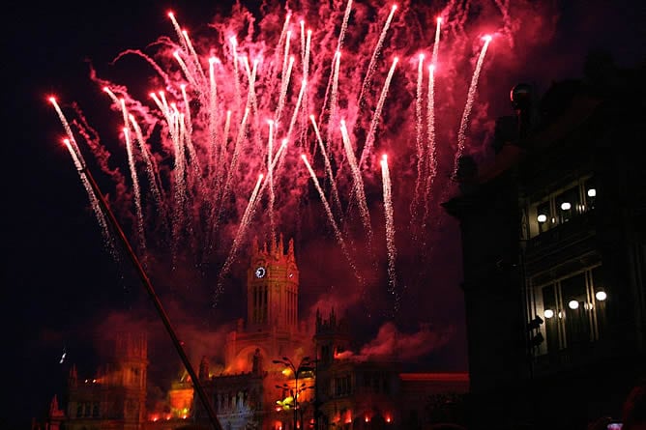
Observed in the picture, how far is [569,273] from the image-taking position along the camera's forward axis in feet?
112

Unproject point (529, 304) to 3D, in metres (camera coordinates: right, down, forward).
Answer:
(9.58, 4.17, 35.69)

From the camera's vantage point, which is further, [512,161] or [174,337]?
[512,161]

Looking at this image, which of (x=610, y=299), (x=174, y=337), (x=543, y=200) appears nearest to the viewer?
(x=174, y=337)

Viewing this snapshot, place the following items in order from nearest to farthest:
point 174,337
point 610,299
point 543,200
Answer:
point 174,337 < point 610,299 < point 543,200

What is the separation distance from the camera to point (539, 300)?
3594 cm

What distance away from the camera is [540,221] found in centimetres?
3653

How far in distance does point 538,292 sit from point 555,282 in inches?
53.7

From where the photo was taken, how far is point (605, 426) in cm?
799

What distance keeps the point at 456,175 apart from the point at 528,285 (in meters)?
9.07

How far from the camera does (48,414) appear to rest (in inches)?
2712

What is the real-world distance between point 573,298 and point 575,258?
207cm

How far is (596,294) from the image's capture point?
32.2 meters

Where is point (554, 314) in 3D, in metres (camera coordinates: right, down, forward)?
(10.51, 4.52, 34.88)

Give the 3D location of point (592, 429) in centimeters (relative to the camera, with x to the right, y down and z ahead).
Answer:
(280, 223, 800)

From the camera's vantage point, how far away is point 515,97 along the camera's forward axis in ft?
68.7

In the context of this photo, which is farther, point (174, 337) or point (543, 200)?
point (543, 200)

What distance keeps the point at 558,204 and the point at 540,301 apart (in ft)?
15.2

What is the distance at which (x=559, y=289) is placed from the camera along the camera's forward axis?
34656mm

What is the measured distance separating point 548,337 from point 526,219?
5.77 meters

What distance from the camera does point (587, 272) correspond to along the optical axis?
32.9 m

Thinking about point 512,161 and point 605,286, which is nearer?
point 605,286

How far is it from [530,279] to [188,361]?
28.8m
